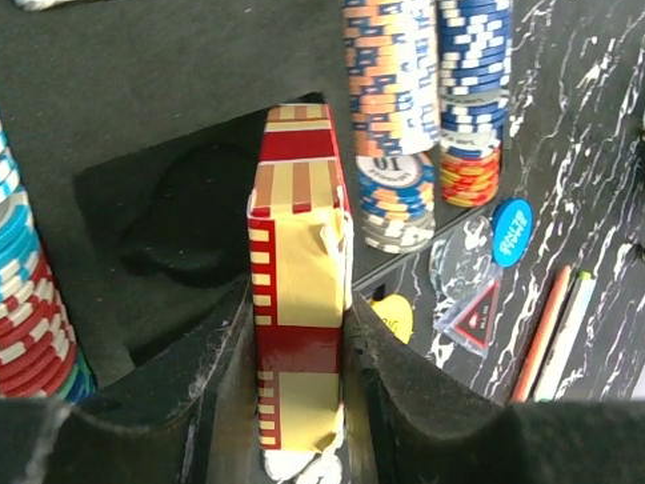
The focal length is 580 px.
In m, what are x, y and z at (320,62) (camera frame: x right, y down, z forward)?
(-0.001, -0.061, 0.194)

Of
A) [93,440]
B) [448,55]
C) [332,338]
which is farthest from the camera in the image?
[448,55]

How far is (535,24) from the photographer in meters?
0.38

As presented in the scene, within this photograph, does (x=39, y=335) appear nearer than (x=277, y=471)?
Yes

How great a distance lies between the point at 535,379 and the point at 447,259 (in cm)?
23.0

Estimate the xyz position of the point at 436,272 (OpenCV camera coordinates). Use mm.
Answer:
(72, 19, 367)

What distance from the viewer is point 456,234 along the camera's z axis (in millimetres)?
362

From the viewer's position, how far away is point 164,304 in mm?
190

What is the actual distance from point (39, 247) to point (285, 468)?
21.7 cm

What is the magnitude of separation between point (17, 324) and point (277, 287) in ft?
0.22

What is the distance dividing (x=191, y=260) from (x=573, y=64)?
356 mm

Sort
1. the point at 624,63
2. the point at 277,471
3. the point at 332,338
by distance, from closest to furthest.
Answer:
the point at 332,338
the point at 277,471
the point at 624,63

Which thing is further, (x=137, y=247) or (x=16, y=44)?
(x=137, y=247)

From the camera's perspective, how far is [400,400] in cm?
8.0

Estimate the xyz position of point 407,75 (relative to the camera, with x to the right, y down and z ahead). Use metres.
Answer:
(0.030, -0.058, 0.202)

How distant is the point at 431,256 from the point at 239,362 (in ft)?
0.89

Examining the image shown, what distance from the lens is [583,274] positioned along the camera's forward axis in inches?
20.79

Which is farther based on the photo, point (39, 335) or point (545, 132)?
point (545, 132)

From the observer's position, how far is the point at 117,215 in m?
0.17

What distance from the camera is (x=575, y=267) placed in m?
0.52

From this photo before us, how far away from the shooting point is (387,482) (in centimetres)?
7.0

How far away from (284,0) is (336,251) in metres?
0.10

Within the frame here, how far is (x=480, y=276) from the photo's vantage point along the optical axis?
398mm
